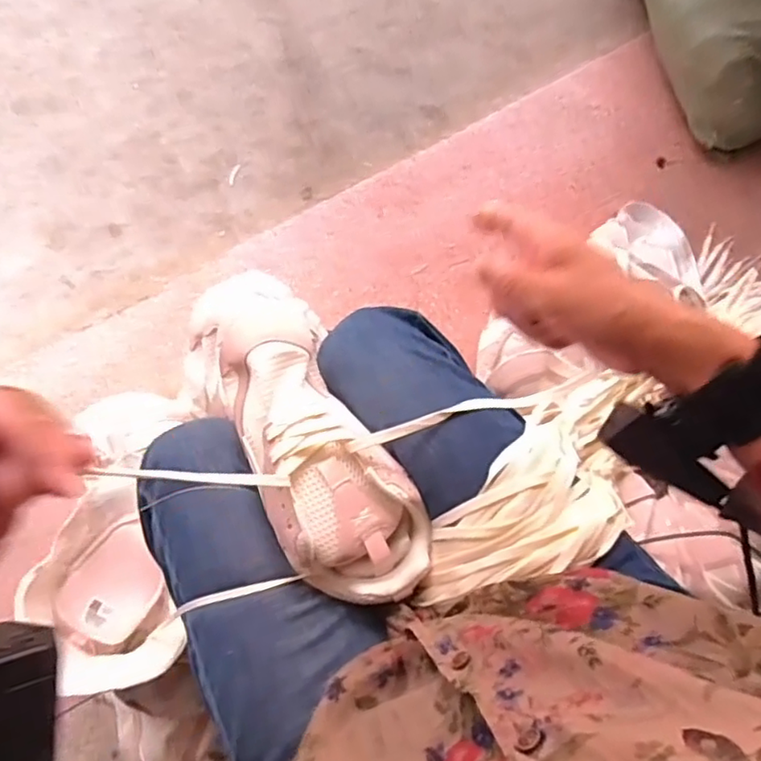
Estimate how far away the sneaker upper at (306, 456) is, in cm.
46.5
